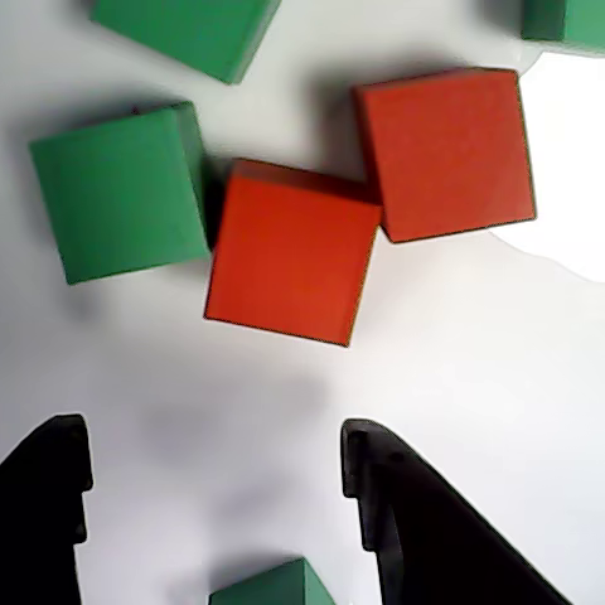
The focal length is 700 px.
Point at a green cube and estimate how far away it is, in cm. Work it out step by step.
Position in the image: (121, 182)
Edge pixels: (110, 122), (148, 268)
Span in the image = √((148 − 110)² + (268 − 122)²) = 151 px
True span ≈ 2.1 cm
Distance from the camera = focal length × true span ÷ span in the image = 700 × 2.1 ÷ 151 = 9.7 cm
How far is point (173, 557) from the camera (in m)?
0.13
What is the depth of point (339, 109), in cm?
10.1
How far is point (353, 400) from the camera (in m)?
0.12
